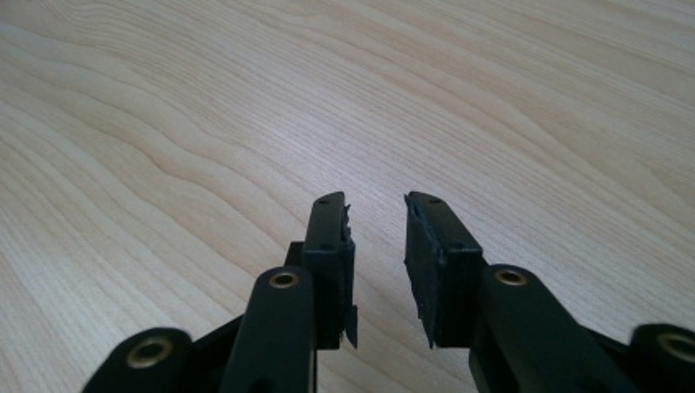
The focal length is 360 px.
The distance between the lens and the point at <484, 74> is 7.2 inches.
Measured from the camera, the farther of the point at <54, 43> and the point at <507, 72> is the point at <54, 43>.
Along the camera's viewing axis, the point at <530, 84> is 7.0 inches out.
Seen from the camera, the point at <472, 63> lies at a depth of 7.3 inches.
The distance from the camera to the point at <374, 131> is 6.6 inches.
